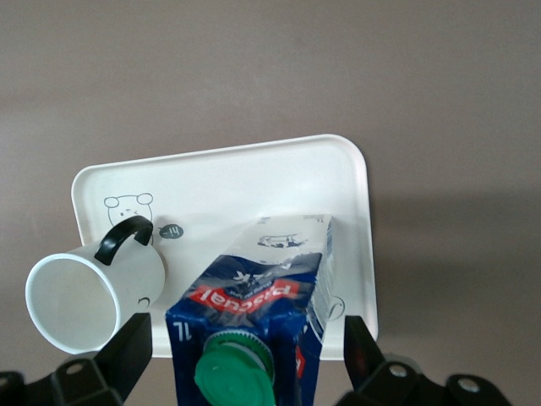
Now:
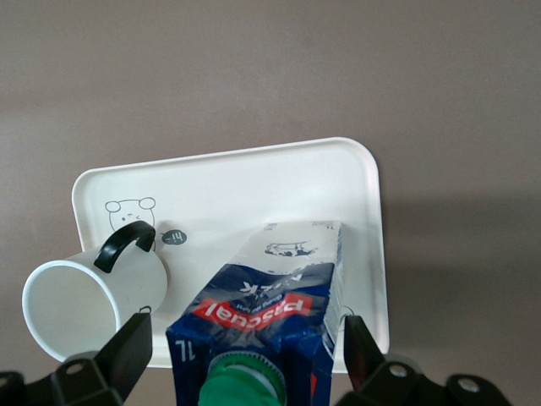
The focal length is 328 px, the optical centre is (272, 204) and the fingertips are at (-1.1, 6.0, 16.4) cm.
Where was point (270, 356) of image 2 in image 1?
[260, 334]
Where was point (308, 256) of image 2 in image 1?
[298, 247]
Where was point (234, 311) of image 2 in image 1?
[227, 297]
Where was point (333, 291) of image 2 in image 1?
[322, 280]
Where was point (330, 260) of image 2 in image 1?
[319, 250]
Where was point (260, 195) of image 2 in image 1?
[254, 190]
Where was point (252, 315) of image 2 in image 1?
[244, 300]
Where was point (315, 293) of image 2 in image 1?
[302, 279]
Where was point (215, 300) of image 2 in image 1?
[210, 287]
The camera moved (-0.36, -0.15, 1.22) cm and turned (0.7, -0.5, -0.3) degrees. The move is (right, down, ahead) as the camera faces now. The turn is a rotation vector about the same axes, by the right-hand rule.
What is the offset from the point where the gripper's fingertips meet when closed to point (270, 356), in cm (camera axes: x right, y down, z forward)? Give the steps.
Same point in image 1: (260, 334)
Lens distortion: small, but the shift is too small to rely on once the turn is undone
Depth ≈ 12.2 cm
Right of the camera = (x - centre x) * depth / focal length = (270 - 272) * 12.2 / 328 = -0.1 cm
Down from the camera = (y - centre y) * depth / focal length = (356 - 204) * 12.2 / 328 = 5.7 cm
From the fingertips = (right, down, depth) - fingertips = (-0.1, 5.7, 12.2) - (-1.1, 6.0, 16.4) = (1.0, -0.3, -4.2) cm
Between the fingers? maybe
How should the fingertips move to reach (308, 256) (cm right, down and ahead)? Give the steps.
Same point in image 1: (298, 247)
Lens distortion: small
Corrected for the turn = (298, 247) rotated by (-0.7, 0.5, 0.3) degrees = (301, 251)
Disparity in x = 301 - 308 = -7 px, too small to triangulate
Depth ≈ 20.6 cm
Right of the camera = (x - centre x) * depth / focal length = (308 - 272) * 20.6 / 328 = 2.3 cm
Down from the camera = (y - centre y) * depth / focal length = (256 - 204) * 20.6 / 328 = 3.3 cm
From the fingertips = (right, down, depth) - fingertips = (2.3, 3.3, 20.6) - (-1.1, 6.0, 16.4) = (3.4, -2.7, 4.2) cm
Between the fingers? no
